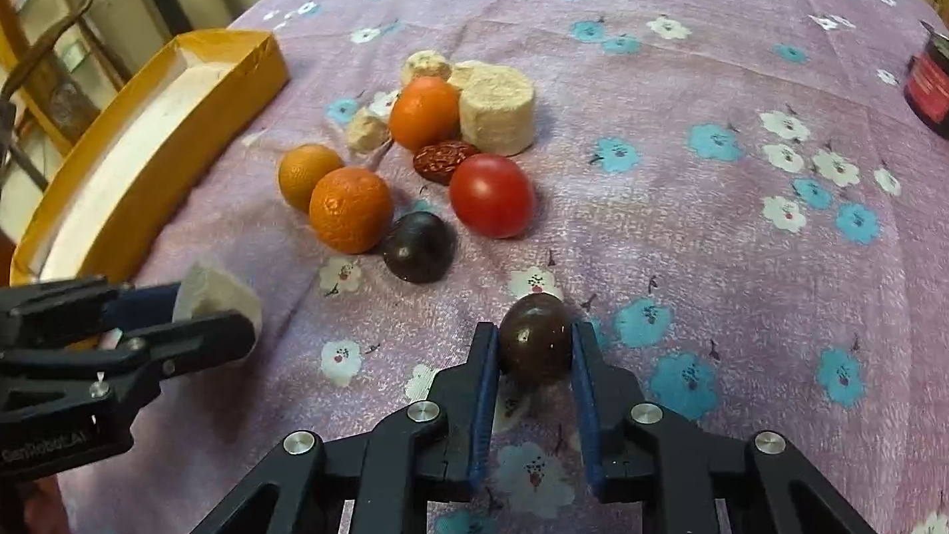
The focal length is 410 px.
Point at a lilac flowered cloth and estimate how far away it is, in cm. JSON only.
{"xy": [764, 239], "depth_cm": 14.3}
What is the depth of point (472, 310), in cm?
14.0
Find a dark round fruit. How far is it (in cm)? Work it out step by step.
Pixel: (419, 245)
Edge pixels: (399, 277), (440, 218)
Size in the image = sqrt((440 - 399)^2 + (277 - 218)^2) = 72 px
True size ≈ 2.6 cm
Distance from the camera = focal length * true size / size in the image = 410 * 2.6 / 72 = 14.8 cm
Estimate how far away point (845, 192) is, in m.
0.150
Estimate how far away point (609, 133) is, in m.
0.181
